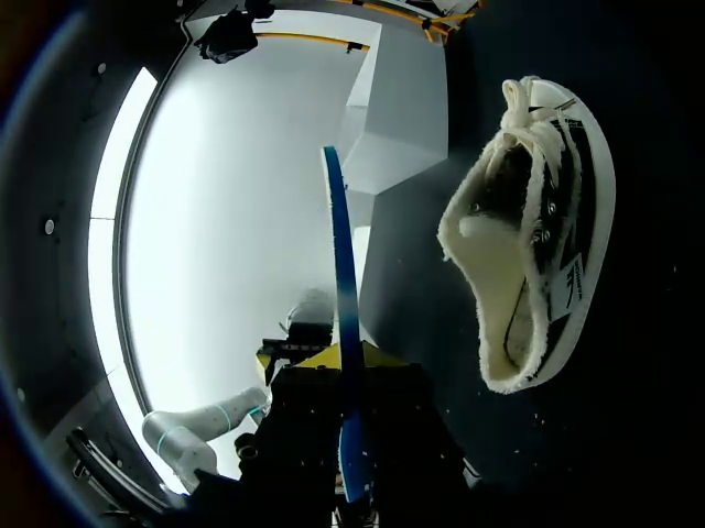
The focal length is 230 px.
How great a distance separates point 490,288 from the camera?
155 mm

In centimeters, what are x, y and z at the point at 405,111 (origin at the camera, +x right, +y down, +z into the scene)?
(8.0, -23.0, 29.8)

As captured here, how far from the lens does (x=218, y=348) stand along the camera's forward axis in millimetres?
1360

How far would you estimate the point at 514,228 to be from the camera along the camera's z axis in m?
0.092

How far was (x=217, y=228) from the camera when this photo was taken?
4.300ft

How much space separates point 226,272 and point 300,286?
50.5cm

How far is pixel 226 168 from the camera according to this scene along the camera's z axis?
1.271 m

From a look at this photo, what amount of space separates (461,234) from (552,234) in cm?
7.0

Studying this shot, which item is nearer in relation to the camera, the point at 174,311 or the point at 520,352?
the point at 520,352

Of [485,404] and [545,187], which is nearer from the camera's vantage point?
[545,187]

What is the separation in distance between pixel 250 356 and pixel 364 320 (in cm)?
120.7

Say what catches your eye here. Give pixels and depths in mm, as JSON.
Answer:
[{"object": "shoe", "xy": [529, 231], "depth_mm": 83}]

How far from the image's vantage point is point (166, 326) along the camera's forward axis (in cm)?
122.7

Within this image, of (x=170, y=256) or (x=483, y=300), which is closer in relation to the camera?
(x=483, y=300)

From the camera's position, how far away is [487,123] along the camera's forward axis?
0.744 feet

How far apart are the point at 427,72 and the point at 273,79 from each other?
1486 mm

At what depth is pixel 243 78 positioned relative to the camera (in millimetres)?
1159

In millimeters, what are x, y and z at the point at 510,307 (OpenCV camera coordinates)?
(134, 40, 164)
